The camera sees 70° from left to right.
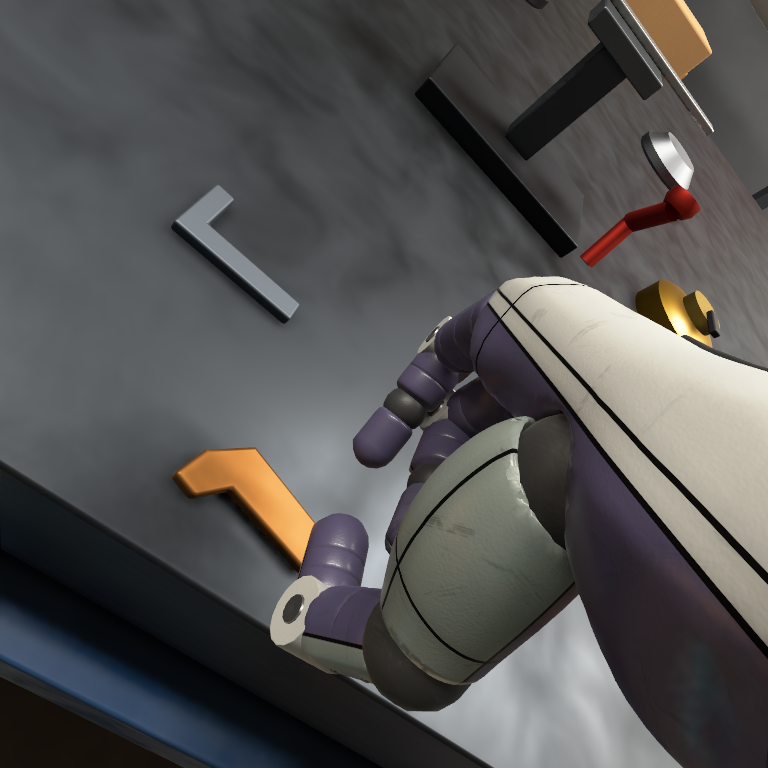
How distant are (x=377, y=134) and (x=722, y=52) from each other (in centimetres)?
313.0

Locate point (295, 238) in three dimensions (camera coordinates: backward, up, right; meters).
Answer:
(-0.267, 0.071, -0.043)

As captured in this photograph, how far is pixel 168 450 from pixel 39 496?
39mm

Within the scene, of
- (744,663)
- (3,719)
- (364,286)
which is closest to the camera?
(744,663)

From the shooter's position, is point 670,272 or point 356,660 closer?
point 356,660

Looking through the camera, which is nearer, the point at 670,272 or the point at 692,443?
the point at 692,443

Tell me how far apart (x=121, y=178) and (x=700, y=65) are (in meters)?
3.32

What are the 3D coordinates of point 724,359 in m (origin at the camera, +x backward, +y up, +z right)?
(-0.078, 0.003, 0.048)

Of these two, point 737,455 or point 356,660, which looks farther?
point 356,660

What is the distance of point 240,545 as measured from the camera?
7.36 inches

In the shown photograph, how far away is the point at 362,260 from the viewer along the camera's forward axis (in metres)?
0.29

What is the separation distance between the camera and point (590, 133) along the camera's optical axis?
706mm

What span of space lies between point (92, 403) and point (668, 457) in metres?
0.17

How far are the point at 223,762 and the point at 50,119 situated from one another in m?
0.27

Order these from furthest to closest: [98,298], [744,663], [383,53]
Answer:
[383,53] > [98,298] > [744,663]

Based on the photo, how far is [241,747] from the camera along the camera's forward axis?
0.23 meters

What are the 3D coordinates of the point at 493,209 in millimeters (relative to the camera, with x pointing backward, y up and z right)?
(-425, 135, 85)

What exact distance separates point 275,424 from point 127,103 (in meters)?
0.15

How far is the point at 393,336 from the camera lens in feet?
0.93

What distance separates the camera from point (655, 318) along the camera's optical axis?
52.7 cm

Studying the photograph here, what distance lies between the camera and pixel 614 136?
0.78m

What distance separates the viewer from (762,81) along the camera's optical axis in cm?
265.6

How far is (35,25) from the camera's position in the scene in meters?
0.22
